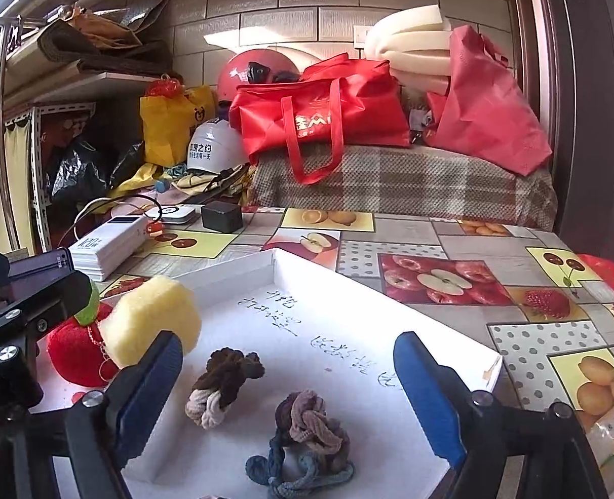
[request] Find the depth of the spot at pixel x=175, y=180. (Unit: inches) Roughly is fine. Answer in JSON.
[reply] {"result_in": 33}
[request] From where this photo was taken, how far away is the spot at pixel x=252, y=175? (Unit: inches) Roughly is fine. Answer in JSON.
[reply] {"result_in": 32}
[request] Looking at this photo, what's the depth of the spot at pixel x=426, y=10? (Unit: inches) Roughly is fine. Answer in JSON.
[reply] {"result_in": 21}
